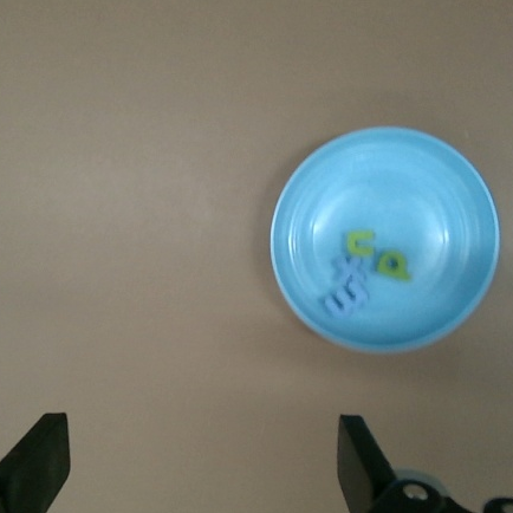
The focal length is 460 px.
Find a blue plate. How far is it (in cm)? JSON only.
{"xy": [397, 184], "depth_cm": 42.2}
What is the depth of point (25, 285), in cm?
48.1
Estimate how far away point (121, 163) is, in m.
0.46
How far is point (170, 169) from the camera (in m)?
0.45
